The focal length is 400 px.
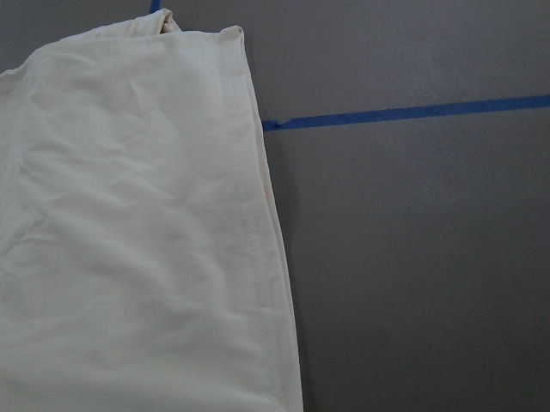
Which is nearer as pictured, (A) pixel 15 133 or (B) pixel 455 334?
(B) pixel 455 334

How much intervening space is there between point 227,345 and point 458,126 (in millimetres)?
230

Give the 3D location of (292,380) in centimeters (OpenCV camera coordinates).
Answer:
(1.0, 11.1, 25.1)

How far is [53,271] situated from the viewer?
29.6 cm

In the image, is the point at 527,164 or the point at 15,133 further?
the point at 15,133

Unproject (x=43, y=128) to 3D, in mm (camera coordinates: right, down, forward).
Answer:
(-208, -68, 354)

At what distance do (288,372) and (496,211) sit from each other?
175mm

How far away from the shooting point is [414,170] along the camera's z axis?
29.0 cm

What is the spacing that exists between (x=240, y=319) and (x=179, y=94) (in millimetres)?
203

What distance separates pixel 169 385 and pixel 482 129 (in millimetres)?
284

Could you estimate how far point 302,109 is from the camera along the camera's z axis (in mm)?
327

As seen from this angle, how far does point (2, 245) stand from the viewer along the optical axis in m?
0.316

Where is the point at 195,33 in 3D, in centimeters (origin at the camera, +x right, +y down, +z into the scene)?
(-7.5, -16.1, 37.2)

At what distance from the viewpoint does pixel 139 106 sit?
1.164ft

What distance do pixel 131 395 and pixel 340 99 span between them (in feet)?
0.868

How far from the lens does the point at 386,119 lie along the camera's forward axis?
0.310 metres

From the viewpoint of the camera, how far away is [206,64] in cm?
36.0

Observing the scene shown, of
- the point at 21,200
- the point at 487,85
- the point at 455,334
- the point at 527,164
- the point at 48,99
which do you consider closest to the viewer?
the point at 455,334

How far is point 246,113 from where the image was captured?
1.067 feet

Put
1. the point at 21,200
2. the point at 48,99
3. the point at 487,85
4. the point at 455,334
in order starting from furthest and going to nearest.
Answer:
the point at 48,99 > the point at 21,200 > the point at 487,85 > the point at 455,334

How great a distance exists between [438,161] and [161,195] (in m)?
0.213

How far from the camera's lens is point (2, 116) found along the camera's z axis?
0.383 metres

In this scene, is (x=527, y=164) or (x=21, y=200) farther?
(x=21, y=200)
